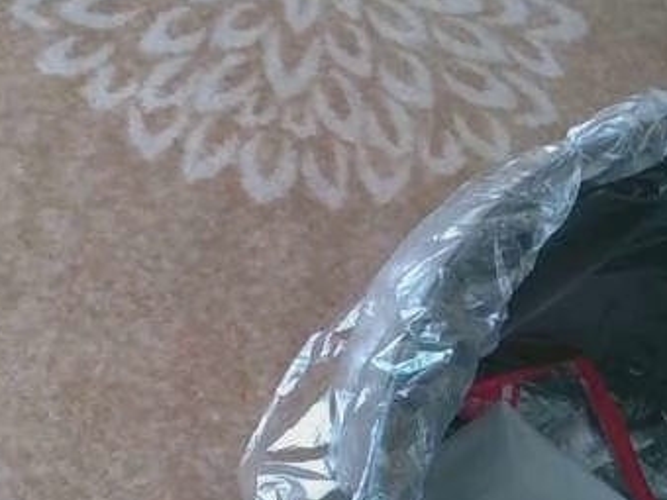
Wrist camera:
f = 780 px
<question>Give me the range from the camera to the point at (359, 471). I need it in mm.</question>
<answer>169 mm</answer>
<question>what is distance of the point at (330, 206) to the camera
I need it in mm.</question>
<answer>552 mm</answer>
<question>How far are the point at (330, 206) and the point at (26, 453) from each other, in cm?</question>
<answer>25.9 cm</answer>
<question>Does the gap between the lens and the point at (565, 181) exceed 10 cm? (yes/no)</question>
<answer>yes</answer>
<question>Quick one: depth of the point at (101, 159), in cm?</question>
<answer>53.9 cm</answer>
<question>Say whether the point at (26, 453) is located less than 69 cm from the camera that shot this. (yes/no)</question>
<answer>yes</answer>
